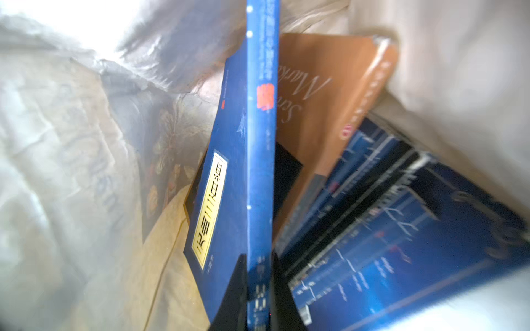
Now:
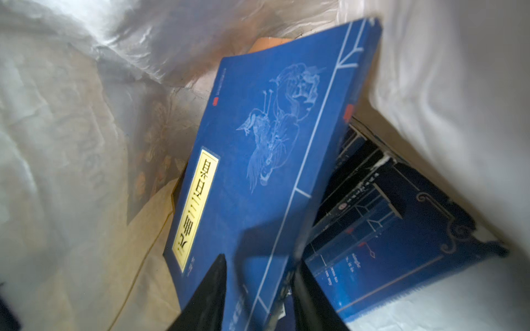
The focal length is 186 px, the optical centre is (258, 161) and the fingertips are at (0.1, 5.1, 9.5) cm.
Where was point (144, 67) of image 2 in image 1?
[151, 77]
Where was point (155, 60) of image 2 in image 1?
[162, 70]
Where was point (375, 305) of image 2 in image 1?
[413, 312]
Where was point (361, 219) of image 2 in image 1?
[392, 222]
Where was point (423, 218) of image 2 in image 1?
[462, 219]
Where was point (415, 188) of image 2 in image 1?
[452, 188]
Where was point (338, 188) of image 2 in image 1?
[369, 192]
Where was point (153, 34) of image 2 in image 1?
[162, 44]
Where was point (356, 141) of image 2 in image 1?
[388, 143]
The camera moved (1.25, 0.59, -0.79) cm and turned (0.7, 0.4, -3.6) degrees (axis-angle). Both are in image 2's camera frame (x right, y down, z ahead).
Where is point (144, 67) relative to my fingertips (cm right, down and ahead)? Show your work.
In image 1: (151, 77)
Lens distortion: small, but non-square pixels can throw off triangulation
Depth ≈ 15.1 cm
Right of the camera ≈ -9.3 cm
Down from the camera ≈ -7.2 cm
Offset = (right, down, depth) − fingertips = (-9.3, -7.2, 15.1) − (0.1, 5.1, 9.5) = (-9.4, -12.3, 5.6) cm
Would closing now pinch that exact spot? no
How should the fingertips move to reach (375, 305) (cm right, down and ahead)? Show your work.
In image 1: (413, 312)
Lens distortion: small
With the camera's turn undone = (413, 312) rotated by (-0.7, -0.4, 3.6) degrees = (403, 324)
Disparity in x = 403 − 375 = 28 px
Pixels from centre = 403 − 258 = 145 px
Depth = (focal length × move right − pixels from centre × move ahead) ÷ disparity = (186 × 1.25 − 145 × (-0.79)) ÷ 28 = (232.5 − (-114.55)) ÷ 28 = 347.05 ÷ 28 = 12.4 cm
Right of the camera ≈ 7.8 cm
Down from the camera ≈ 9.0 cm
Offset = (right, down, depth) − fingertips = (7.8, 9.0, 12.4) − (0.1, 5.1, 9.5) = (7.7, 3.9, 2.9) cm
Would closing now pinch that exact spot? no
